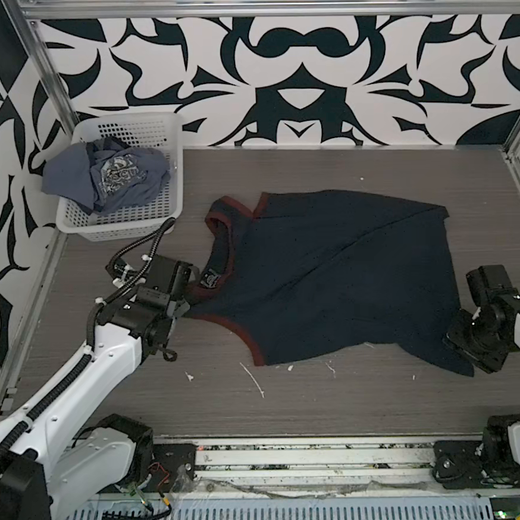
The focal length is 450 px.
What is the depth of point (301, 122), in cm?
122.0
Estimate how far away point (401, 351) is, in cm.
87.1
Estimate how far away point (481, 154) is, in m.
1.254
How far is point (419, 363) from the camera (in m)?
0.876
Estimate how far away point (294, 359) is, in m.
0.868
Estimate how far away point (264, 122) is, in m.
1.223
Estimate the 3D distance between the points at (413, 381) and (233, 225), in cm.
47.9
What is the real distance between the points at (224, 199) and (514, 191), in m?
0.748
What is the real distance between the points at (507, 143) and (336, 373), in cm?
83.3
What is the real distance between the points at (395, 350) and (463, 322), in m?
0.143
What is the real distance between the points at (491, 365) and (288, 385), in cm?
35.9
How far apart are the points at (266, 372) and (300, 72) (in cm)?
68.5
